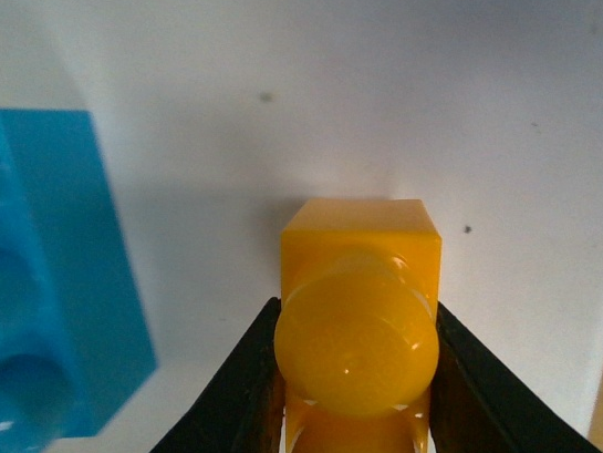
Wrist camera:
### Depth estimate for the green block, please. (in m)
Not in this picture.

### Give me the depth of pixel 132,60. (in m)
0.141 metres.

